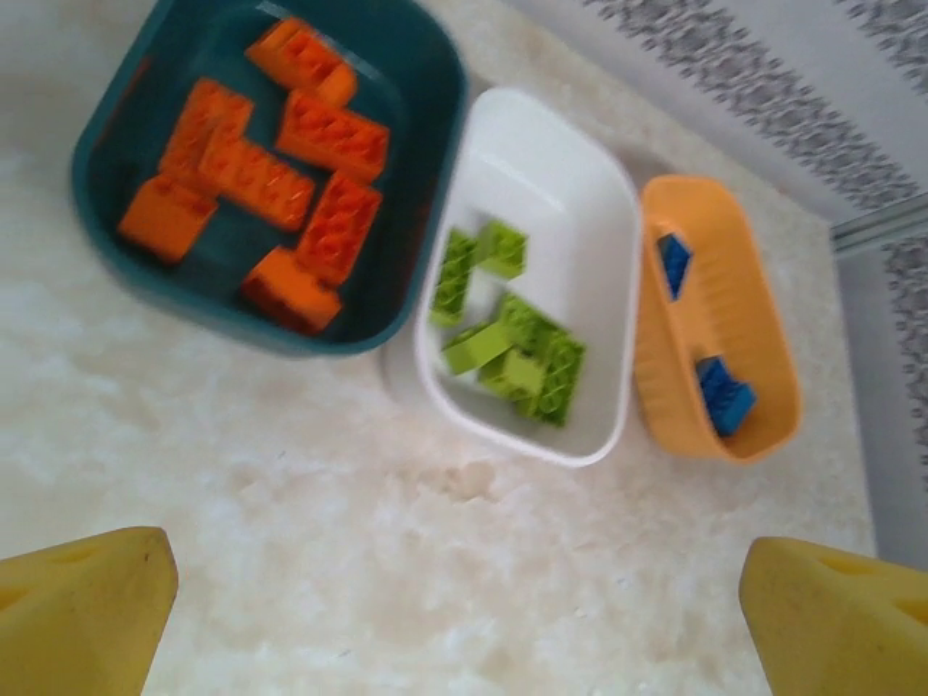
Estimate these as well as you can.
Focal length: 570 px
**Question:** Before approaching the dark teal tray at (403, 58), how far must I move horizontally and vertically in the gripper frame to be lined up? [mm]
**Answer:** 37 to the left / 82 up

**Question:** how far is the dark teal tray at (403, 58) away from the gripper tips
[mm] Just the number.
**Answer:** 364

